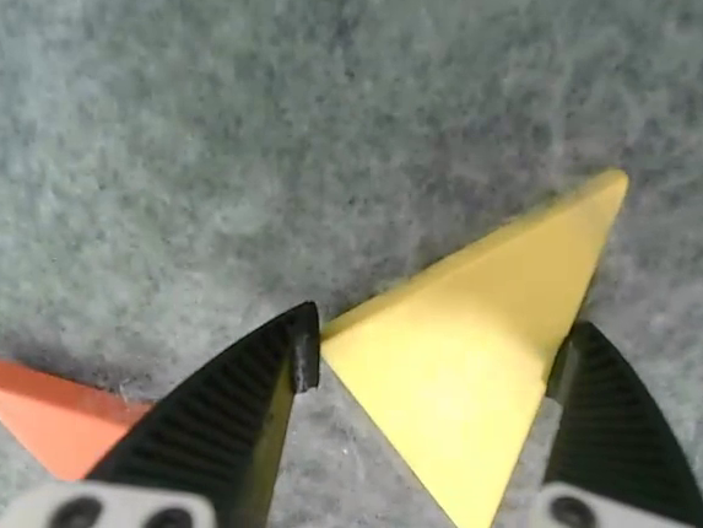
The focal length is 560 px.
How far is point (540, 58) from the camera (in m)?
0.098
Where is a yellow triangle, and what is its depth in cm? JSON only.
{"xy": [445, 356], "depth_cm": 11.8}
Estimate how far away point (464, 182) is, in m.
0.110
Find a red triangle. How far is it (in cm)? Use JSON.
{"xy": [64, 420], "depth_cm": 13.1}
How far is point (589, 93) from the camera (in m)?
0.100
